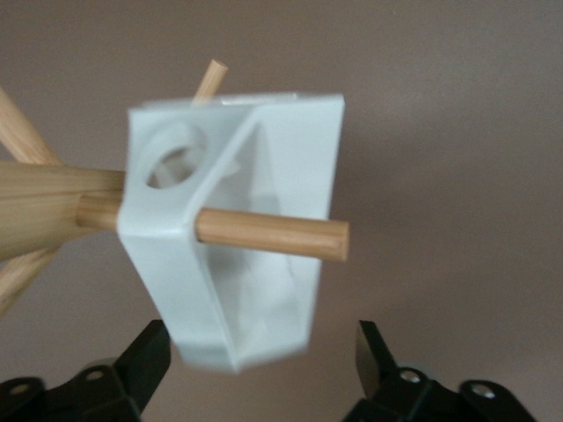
**Point to a peg. It may not be in the frame, in which case answer "None".**
(274, 236)

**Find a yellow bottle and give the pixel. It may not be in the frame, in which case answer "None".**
None

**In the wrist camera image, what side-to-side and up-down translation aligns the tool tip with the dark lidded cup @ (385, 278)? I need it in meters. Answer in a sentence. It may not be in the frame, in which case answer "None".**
None

